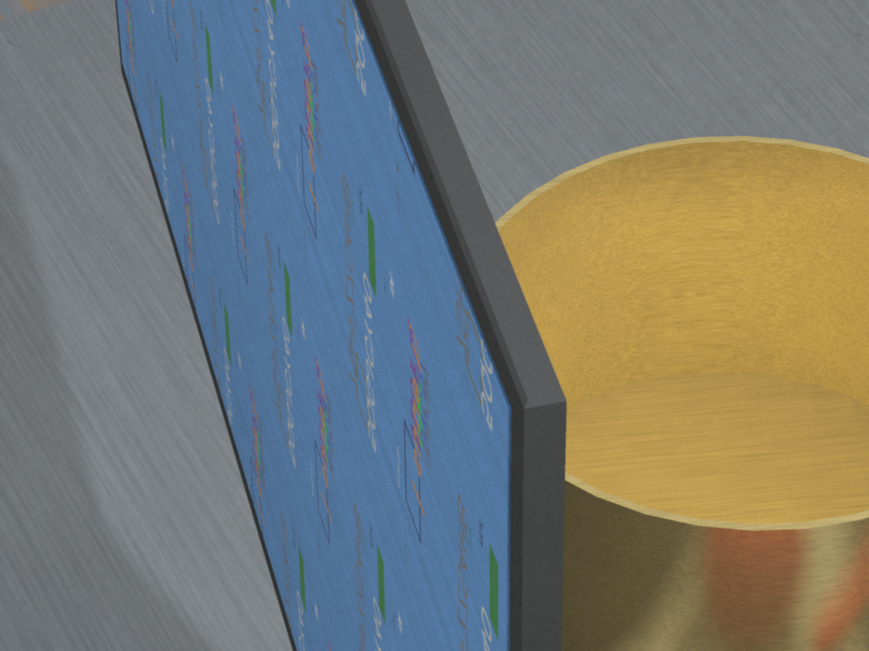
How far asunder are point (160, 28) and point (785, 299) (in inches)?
12.39

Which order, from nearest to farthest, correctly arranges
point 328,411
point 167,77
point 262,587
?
point 328,411
point 167,77
point 262,587

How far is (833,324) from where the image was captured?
4.303ft

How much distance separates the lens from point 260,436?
102.7cm

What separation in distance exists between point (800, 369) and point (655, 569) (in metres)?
0.209

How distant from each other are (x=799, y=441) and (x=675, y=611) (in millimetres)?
174

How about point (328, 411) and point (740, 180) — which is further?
point (740, 180)

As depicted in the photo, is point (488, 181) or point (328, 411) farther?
point (488, 181)

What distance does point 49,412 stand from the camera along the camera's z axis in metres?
1.335

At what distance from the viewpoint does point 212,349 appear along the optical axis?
111.1 centimetres

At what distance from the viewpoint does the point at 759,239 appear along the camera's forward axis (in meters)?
1.296

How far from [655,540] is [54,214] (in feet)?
1.253

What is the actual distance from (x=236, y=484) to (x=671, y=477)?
0.162 metres

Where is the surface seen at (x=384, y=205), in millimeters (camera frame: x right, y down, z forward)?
(-11, -26, 743)

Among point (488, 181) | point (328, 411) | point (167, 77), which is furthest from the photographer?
point (488, 181)

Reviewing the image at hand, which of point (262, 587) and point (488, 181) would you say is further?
point (488, 181)

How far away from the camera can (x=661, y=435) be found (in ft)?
4.313

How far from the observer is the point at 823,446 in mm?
1309

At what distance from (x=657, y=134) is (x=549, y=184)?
0.700 ft

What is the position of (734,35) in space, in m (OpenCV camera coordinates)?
(0.129, -0.125, 1.505)

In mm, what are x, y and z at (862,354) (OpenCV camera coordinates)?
(160, 11, 1313)

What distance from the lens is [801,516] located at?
1283 mm

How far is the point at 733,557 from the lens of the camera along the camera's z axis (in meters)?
1.132
